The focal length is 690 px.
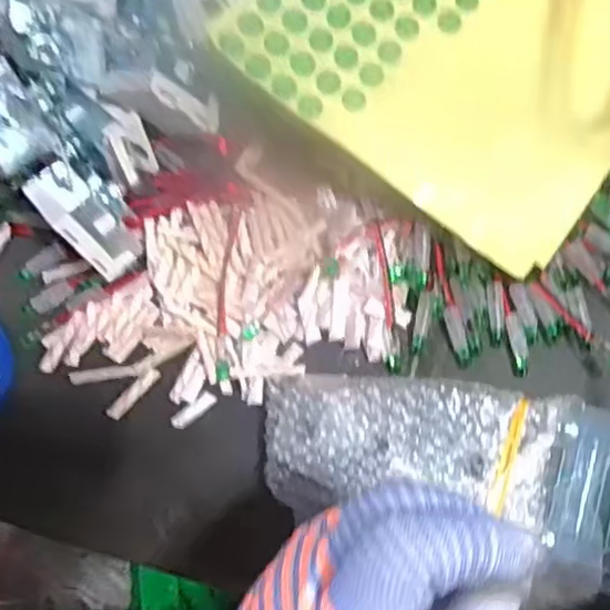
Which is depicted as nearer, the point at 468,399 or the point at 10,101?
the point at 468,399

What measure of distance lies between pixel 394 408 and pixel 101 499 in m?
0.156

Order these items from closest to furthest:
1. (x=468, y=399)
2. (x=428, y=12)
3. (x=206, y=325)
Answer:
(x=468, y=399)
(x=428, y=12)
(x=206, y=325)

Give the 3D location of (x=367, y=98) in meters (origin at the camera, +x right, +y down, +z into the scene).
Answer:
(0.028, -0.078, 0.295)

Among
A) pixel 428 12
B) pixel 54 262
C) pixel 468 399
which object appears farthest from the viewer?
pixel 54 262

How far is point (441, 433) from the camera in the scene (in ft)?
0.870

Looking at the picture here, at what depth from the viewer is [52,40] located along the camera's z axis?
332mm

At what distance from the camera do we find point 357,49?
0.302 metres

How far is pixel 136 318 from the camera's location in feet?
1.135

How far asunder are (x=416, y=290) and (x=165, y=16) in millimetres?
154

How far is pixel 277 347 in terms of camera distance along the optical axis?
0.321m

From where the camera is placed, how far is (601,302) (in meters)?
0.278

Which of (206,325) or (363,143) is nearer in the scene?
(363,143)

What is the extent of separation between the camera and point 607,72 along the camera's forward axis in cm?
28.5

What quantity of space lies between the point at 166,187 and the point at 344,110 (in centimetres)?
10.2

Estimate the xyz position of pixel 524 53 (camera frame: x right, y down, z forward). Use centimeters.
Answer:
(9.0, -9.8, 29.2)

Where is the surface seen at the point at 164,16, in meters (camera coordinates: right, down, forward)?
(-0.052, -0.114, 0.342)

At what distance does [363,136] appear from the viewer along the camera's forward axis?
0.291 meters

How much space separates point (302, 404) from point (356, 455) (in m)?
0.033

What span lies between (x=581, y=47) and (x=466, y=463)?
17.4 centimetres

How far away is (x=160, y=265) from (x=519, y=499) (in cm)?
19.6

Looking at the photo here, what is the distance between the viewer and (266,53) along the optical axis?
0.304m

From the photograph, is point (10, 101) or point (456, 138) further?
point (10, 101)
